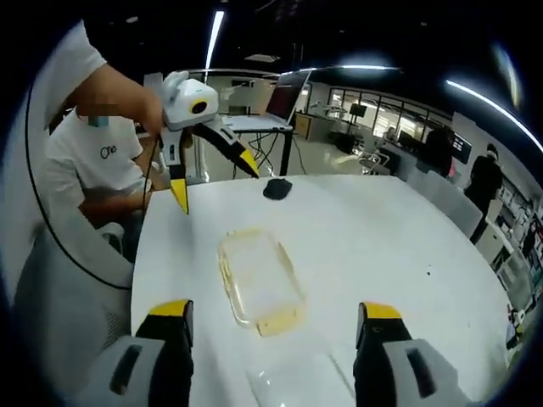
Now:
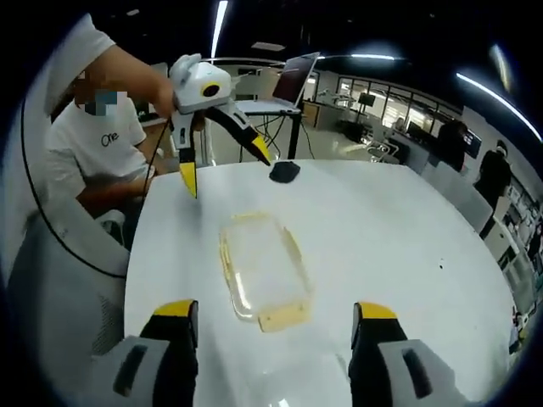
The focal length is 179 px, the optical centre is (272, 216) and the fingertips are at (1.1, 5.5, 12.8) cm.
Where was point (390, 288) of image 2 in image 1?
[381, 294]
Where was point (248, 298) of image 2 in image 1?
[246, 306]
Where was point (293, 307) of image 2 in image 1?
[287, 314]
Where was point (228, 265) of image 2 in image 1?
[228, 278]
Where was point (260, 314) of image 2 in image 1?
[259, 320]
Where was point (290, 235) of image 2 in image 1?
[283, 249]
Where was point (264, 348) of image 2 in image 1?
[262, 351]
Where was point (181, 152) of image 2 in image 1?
[171, 168]
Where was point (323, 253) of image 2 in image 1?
[315, 265]
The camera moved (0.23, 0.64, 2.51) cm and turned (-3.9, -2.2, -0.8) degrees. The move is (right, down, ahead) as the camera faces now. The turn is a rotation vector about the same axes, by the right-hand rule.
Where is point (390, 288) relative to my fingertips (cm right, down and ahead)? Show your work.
In image 1: (381, 294)
Lens distortion: too large to triangulate
Depth ≈ 22.8 cm
Right of the camera ≈ 19.4 cm
Down from the camera ≈ 11.8 cm
Offset = (right, down, depth) - fingertips = (19.4, 11.8, 22.8) - (1.1, 5.5, 12.8) = (18.3, 6.3, 10.0) cm
Between the fingers? no
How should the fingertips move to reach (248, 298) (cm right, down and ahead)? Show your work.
In image 1: (246, 306)
Lens distortion: small
Corrected for the turn = (246, 306) rotated by (3.9, 2.2, 0.8) degrees = (253, 291)
Disparity in y = 291 - 298 = -7 px, too small to triangulate
Depth ≈ 21.0 cm
Right of the camera ≈ -3.1 cm
Down from the camera ≈ 10.4 cm
Offset = (right, down, depth) - fingertips = (-3.1, 10.4, 21.0) - (1.1, 5.5, 12.8) = (-4.2, 4.9, 8.2) cm
Between the fingers? no
